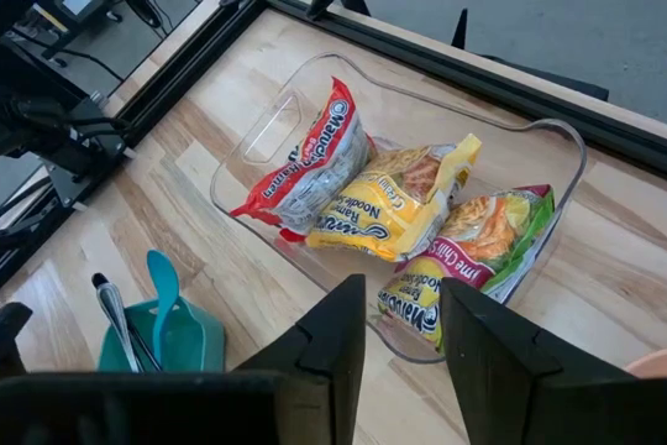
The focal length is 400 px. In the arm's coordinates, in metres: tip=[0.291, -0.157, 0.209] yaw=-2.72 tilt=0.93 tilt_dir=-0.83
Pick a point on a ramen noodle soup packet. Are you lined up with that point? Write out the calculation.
Ramen noodle soup packet: pixel (494, 226)
Spot straight below the gripper: (498, 386)
Error right in the picture ≈ 0.019 m
Error up in the picture ≈ 0.079 m
Picture right, in the arm's axes = (cos(yaw), sin(yaw)) = (cos(-2.72), sin(-2.72)) = (-0.912, -0.409)
Picture up, in the arm's axes = (-sin(yaw), cos(yaw)) = (0.409, -0.912)
Move = error right × picture right + error up × picture up = 0.019 × (-0.912, -0.409) + 0.079 × (0.409, -0.912) = (0.015, -0.080) m
Goal = tip + move = (0.291, -0.157) + (0.015, -0.080) = (0.306, -0.237) m
Length of the move = √(0.015² + (-0.080)²) = 0.081 m
Lined up (within 0.02 m)? 0.081 ≥ 0.02, so no
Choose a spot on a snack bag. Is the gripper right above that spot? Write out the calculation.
Snack bag: pixel (384, 216)
Spot straight below the gripper: (498, 386)
Error right in the picture ≈ -0.055 m
Error up in the picture ≈ 0.107 m
Picture right, in the arm's axes = (cos(yaw), sin(yaw)) = (cos(-2.72), sin(-2.72)) = (-0.912, -0.409)
Picture up, in the arm's axes = (-sin(yaw), cos(yaw)) = (0.409, -0.912)
Move = error right × picture right + error up × picture up = -0.055 × (-0.912, -0.409) + 0.107 × (0.409, -0.912) = (0.094, -0.075) m
Goal = tip + move = (0.291, -0.157) + (0.094, -0.075) = (0.385, -0.232) m
Length of the move = √(0.094² + (-0.075)²) = 0.120 m
Lined up (within 0.02 m)? 0.120 ≥ 0.02, so no
